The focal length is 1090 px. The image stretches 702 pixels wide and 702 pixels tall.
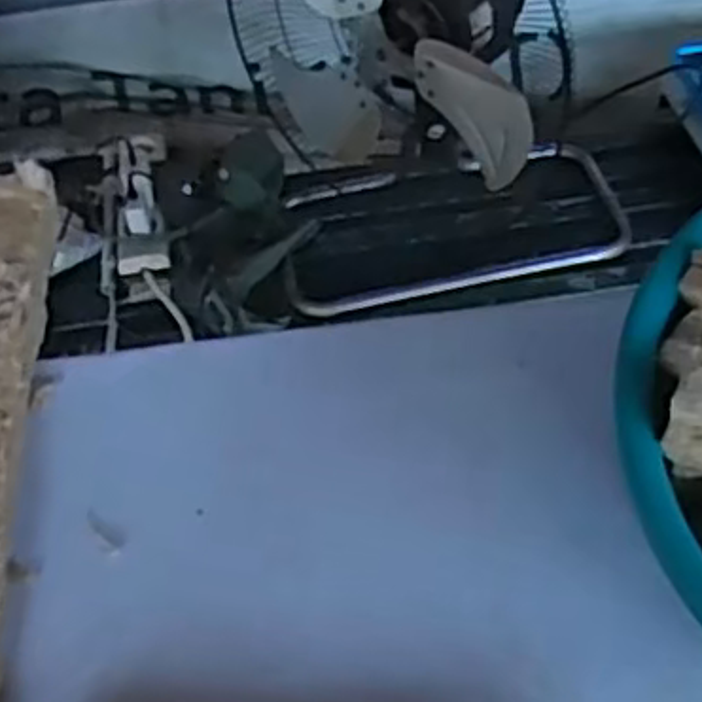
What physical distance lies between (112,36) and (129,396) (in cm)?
100.8

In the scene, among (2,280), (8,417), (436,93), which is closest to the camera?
(8,417)

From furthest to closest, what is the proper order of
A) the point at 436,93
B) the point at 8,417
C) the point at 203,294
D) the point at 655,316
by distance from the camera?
the point at 203,294 → the point at 436,93 → the point at 8,417 → the point at 655,316

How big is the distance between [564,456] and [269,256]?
73.6 cm

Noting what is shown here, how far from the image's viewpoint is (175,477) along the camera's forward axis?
64.0 centimetres

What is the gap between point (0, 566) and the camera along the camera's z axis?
0.589 metres

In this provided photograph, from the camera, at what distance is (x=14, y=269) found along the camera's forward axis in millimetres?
719

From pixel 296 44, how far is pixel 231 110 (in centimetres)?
34.2

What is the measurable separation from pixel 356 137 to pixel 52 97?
567 mm

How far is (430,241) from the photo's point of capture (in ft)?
4.364

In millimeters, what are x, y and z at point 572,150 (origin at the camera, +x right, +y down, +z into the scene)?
(284, -258, 1382)

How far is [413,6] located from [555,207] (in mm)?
354

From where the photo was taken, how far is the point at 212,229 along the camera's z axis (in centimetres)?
131.2

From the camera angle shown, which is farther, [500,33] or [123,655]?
[500,33]

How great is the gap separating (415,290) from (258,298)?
0.607ft

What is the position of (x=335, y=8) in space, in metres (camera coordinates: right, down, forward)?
(-0.015, -0.353, 1.121)

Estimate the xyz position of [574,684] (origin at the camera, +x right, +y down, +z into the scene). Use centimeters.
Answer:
(11.1, 16.5, 54.0)

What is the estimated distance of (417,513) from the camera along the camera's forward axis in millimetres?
616

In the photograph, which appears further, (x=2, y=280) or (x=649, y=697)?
(x=2, y=280)

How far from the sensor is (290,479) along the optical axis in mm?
638

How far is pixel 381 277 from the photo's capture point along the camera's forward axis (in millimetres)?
1348

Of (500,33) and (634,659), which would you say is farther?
(500,33)

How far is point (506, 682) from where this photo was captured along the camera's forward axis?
54.7 cm
